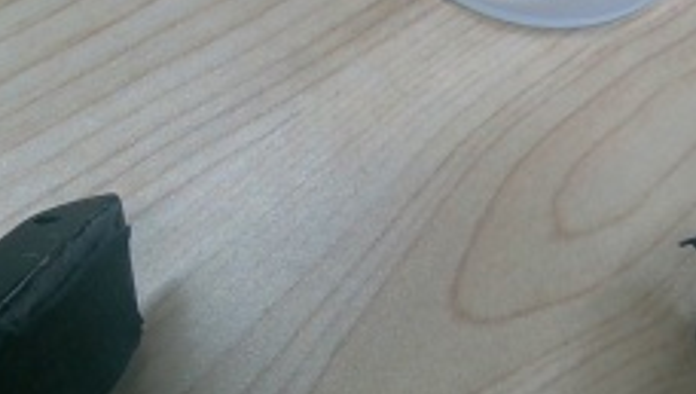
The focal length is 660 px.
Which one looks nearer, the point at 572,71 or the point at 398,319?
the point at 398,319

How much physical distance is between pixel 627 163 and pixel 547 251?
0.073ft

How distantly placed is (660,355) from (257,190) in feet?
0.222

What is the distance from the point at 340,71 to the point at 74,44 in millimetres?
49

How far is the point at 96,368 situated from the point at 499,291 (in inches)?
2.29

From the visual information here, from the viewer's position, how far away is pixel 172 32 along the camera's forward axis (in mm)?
125

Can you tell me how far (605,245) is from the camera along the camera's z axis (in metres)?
0.104

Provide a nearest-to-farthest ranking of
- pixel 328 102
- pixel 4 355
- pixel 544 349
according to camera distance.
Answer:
pixel 4 355 < pixel 544 349 < pixel 328 102

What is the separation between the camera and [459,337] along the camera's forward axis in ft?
0.319

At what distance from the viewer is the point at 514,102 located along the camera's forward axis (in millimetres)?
117

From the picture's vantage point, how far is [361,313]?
0.099 metres

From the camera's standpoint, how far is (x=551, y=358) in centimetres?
9.6

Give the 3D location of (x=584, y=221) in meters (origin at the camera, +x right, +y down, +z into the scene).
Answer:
(0.038, 0.004, 0.106)

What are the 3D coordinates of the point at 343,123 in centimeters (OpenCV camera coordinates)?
(-0.1, -1.2, 11.5)

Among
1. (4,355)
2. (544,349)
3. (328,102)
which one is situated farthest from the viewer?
(328,102)

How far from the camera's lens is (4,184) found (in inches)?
4.38

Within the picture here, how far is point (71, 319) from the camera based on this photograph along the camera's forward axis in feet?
0.246

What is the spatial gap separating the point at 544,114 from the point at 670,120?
2.2 cm

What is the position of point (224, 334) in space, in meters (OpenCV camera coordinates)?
(-0.018, 0.021, 0.099)

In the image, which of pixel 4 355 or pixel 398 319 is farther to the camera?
pixel 398 319

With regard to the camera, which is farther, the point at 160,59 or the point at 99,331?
the point at 160,59

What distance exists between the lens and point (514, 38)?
0.123 meters

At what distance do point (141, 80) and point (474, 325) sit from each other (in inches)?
2.83
